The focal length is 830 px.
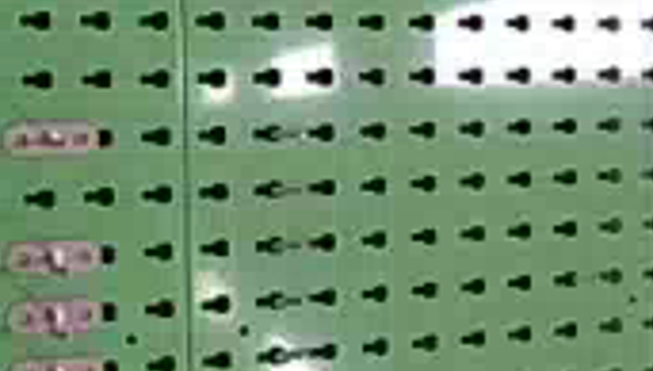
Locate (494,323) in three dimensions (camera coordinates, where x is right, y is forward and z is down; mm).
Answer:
(187, 984, 155)

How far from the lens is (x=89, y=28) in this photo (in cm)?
80.2

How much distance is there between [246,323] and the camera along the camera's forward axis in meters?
0.89

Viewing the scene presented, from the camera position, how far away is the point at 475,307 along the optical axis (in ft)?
3.20

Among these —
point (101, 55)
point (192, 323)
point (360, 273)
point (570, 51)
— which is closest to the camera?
point (101, 55)

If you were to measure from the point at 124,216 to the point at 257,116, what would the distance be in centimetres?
17.4

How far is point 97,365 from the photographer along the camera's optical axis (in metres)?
0.84

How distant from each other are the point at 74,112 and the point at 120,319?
0.715ft

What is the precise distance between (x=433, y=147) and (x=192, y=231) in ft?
0.93

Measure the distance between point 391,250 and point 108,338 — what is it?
0.32 meters

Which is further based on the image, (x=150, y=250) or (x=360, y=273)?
(x=360, y=273)

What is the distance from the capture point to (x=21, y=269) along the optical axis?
807 millimetres

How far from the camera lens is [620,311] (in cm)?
103.6

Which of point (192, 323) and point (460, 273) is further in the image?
point (460, 273)

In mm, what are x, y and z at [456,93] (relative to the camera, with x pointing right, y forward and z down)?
(142, 943, -104)

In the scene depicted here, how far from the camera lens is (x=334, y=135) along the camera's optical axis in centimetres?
90.0

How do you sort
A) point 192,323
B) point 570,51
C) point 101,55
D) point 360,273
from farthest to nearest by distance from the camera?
1. point 570,51
2. point 360,273
3. point 192,323
4. point 101,55

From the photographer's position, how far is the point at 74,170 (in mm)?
813

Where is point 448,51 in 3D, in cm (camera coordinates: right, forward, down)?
(13.3, 93.5, -15.0)

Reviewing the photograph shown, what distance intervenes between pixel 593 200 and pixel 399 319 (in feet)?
0.90

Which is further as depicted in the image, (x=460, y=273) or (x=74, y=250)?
(x=460, y=273)

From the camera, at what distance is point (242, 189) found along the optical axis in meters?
0.87

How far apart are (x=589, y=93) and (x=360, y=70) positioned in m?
0.28
